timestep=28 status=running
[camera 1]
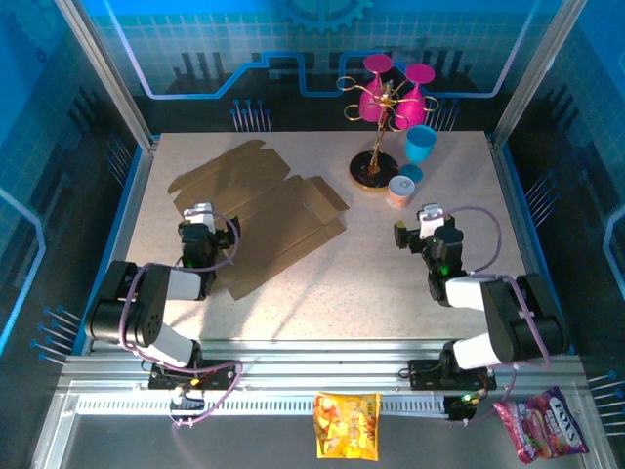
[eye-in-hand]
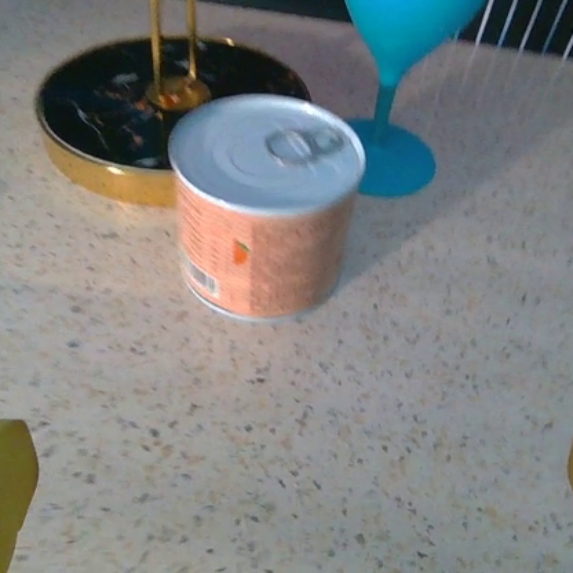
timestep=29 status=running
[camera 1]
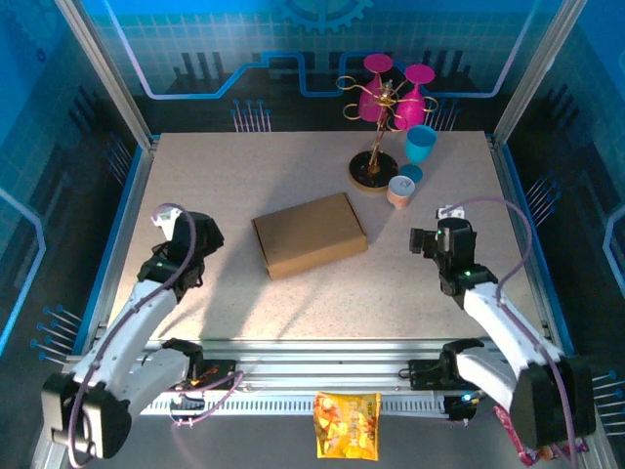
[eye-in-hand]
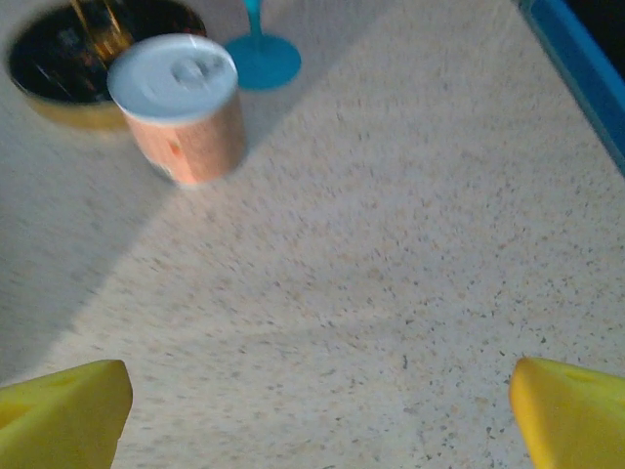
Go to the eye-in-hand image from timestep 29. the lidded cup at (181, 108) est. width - 7 cm.
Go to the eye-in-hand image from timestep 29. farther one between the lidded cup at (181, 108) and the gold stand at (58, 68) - The gold stand.
